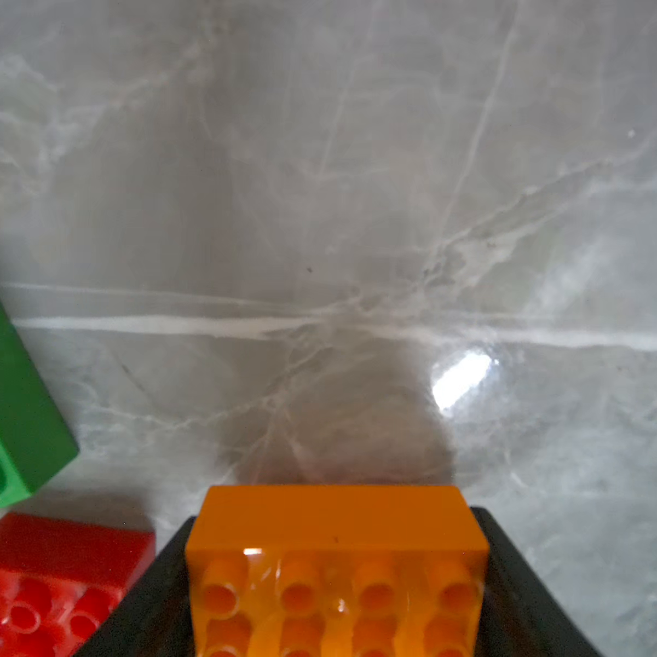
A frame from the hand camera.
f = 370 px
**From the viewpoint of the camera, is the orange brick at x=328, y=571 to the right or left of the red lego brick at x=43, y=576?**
right

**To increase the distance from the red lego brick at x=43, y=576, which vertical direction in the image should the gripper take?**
up

